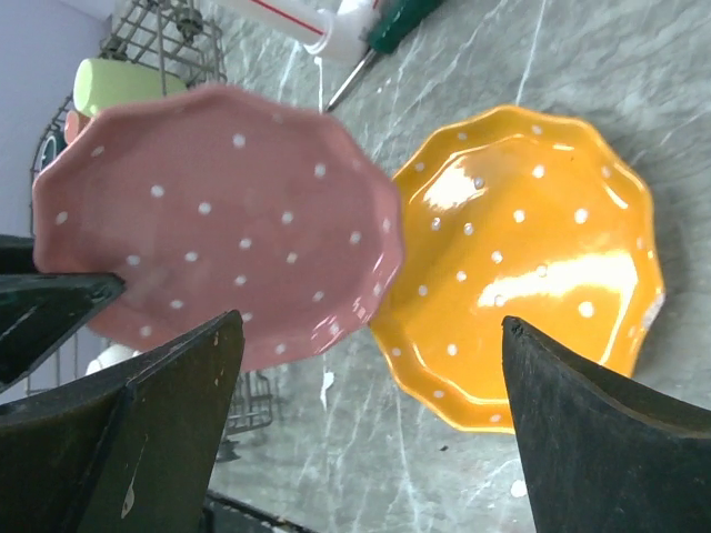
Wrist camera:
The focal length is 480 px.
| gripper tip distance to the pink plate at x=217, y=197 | 15 cm |
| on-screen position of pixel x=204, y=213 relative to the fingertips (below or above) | above |
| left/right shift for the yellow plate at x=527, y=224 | right 9 cm |
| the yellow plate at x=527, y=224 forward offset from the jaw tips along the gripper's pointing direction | 12 cm |
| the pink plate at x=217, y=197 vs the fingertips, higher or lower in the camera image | higher |
